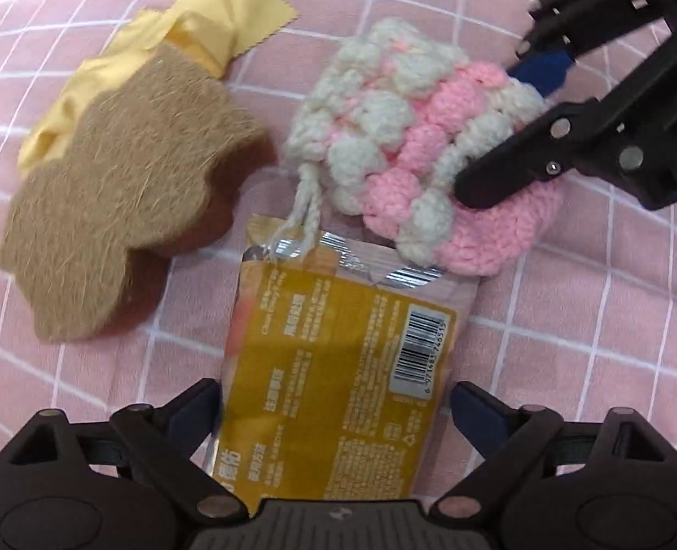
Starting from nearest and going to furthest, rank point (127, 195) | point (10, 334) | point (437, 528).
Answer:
point (437, 528) < point (127, 195) < point (10, 334)

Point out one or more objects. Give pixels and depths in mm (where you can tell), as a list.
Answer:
- yellow wiping cloth [212, 16]
- brown flower-shaped sponge [129, 187]: 142 mm
- flat yellow packet [338, 390]: 143 mm

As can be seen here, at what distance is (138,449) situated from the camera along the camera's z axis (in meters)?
0.073

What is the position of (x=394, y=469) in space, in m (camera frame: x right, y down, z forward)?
(0.021, 0.073, 0.141)

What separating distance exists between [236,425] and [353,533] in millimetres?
96

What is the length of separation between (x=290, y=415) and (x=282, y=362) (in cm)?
2.0

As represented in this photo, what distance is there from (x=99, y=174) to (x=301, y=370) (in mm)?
113

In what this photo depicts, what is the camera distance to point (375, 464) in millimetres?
140

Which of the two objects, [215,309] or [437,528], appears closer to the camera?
[437,528]

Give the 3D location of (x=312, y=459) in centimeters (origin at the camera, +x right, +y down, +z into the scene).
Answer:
(-0.9, 6.8, 14.0)

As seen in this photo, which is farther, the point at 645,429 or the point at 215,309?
the point at 215,309

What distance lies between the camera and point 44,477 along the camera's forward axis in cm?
5.5

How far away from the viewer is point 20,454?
0.062 metres

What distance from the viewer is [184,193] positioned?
0.141m

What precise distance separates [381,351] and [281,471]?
5.8 centimetres

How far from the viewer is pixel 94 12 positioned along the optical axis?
0.644ft

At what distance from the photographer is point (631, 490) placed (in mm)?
52

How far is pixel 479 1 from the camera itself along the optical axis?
0.659ft
